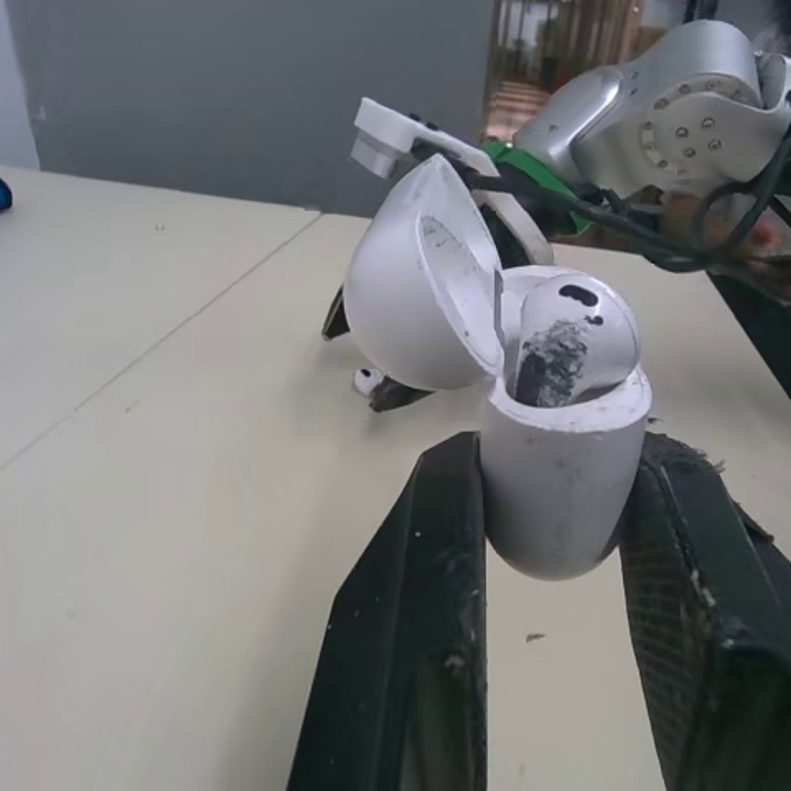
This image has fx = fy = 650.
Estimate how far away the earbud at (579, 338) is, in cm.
7.7
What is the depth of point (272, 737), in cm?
18.2
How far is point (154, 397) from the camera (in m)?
0.33
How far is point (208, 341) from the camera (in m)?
0.38
